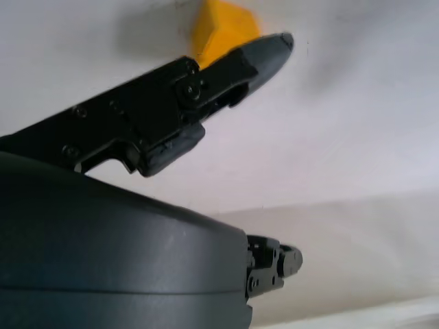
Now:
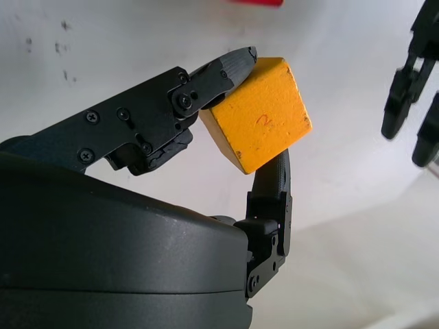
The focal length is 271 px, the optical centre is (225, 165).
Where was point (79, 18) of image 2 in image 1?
out of view
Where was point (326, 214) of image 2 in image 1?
[398, 191]
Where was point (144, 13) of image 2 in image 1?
out of view
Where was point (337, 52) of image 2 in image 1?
out of view
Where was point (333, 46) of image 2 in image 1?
out of view
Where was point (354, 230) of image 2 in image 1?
[425, 213]
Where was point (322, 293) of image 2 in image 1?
[373, 265]
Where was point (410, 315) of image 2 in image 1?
out of view
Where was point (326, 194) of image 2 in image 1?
[407, 172]
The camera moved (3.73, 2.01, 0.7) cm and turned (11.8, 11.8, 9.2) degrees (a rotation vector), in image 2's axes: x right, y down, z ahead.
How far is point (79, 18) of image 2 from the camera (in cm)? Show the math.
In image 1: out of view, so can't triangulate
Depth by eye ≈ 20.8 cm
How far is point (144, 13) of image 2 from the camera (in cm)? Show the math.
In image 1: out of view, so can't triangulate
Depth by eye ≈ 22.2 cm
